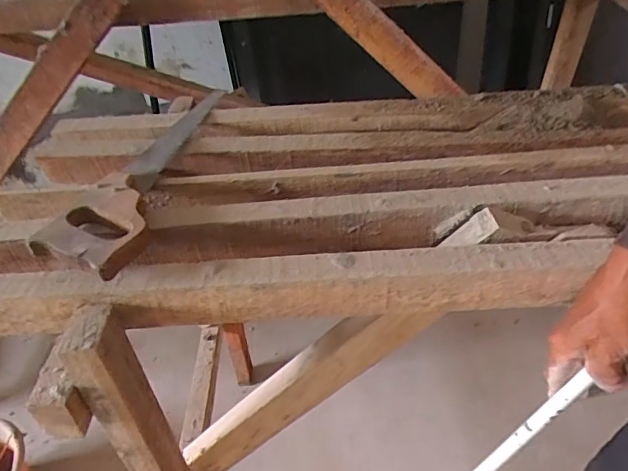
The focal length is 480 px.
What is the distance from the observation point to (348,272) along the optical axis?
44.9 centimetres

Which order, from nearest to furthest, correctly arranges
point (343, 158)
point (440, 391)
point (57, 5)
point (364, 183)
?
1. point (364, 183)
2. point (343, 158)
3. point (57, 5)
4. point (440, 391)

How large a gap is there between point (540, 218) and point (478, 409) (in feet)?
2.751

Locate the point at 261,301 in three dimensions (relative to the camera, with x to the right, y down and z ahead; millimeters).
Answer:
(-52, 65, 465)

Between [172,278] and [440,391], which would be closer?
[172,278]

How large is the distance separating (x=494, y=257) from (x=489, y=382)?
893 mm

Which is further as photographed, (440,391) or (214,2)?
(440,391)

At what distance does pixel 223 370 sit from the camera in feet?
3.969

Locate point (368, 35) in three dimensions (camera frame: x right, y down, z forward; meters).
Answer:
(0.079, -0.291, 0.692)

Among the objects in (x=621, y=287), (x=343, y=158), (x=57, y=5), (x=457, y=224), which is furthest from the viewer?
(x=57, y=5)

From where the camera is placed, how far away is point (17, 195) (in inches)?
22.85

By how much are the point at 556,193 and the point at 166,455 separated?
0.542m

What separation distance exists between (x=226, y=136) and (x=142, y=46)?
3.201ft

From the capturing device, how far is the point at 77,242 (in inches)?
18.24

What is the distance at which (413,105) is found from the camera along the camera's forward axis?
67.8 cm

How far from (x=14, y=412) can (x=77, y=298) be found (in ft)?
3.393

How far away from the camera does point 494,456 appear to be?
1.724 feet

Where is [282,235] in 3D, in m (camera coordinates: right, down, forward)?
(-0.034, 0.000, 0.519)

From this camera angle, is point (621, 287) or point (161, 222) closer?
point (621, 287)

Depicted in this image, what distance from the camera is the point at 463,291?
460mm

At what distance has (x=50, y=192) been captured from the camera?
583mm

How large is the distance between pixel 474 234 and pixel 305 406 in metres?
0.310

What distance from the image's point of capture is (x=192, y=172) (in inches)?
25.79
